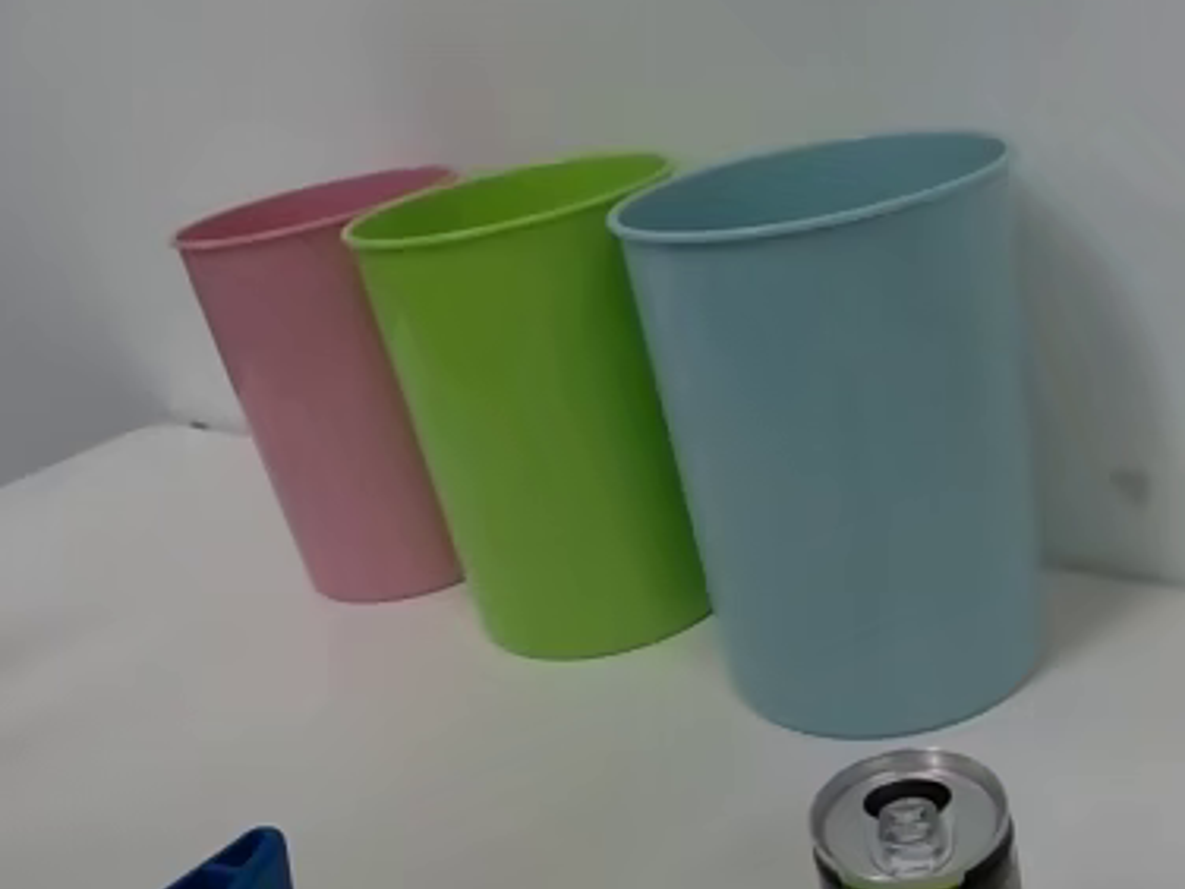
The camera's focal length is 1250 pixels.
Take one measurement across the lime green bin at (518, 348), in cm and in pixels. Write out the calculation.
Physical size ≈ 26.7 cm
Opposite edges: (501, 171), (588, 655)
Apparent size = sqrt((588 - 501)^2 + (655 - 171)^2) = 492 px
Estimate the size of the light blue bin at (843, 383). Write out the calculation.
Physical size ≈ 26.2 cm
Opposite edges: (803, 149), (887, 733)
Apparent size = sqrt((887 - 803)^2 + (733 - 149)^2) = 590 px
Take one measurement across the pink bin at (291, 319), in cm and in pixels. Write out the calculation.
Physical size ≈ 25.0 cm
Opposite edges: (313, 185), (319, 592)
Apparent size = sqrt((319 - 313)^2 + (592 - 185)^2) = 407 px
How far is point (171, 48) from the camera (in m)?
0.88
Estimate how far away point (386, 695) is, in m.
0.63
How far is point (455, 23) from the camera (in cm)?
70.2
